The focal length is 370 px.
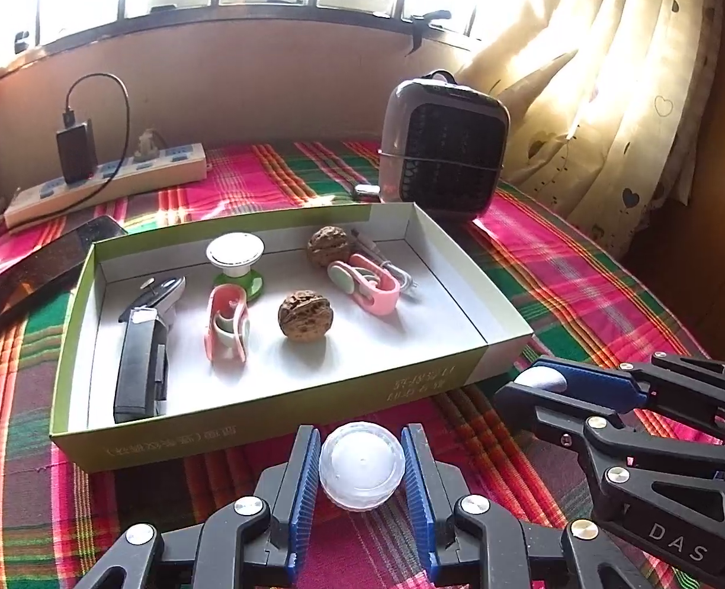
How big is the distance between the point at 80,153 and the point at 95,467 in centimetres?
35.4

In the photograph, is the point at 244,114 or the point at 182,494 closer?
the point at 182,494

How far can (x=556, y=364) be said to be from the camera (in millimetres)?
149

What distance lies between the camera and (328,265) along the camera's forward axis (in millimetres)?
241

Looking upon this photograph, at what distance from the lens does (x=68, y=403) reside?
0.121m

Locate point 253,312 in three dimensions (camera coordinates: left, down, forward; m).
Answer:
(0.066, 0.010, 0.216)

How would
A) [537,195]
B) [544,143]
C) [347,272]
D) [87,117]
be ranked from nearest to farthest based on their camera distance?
[347,272]
[87,117]
[544,143]
[537,195]

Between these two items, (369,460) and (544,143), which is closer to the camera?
(369,460)

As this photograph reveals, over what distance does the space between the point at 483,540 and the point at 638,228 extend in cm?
103.2

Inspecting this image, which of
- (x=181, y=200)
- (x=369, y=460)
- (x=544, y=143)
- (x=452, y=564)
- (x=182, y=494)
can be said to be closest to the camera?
(x=452, y=564)

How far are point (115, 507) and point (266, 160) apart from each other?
0.423 m

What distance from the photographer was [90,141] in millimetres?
303

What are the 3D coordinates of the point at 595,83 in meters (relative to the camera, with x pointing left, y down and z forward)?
(-0.422, -0.408, 0.489)

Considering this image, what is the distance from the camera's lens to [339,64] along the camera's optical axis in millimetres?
483

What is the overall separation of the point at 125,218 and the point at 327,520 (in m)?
0.322

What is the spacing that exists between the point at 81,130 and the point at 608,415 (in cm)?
48.4

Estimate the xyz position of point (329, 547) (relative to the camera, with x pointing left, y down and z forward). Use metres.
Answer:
(0.013, 0.101, 0.120)

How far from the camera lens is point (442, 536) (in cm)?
6.6

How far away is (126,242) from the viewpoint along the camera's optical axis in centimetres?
20.6

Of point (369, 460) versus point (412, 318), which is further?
point (412, 318)

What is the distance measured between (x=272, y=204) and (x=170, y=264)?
131mm

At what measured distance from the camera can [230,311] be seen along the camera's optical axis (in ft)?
0.648

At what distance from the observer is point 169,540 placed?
60mm
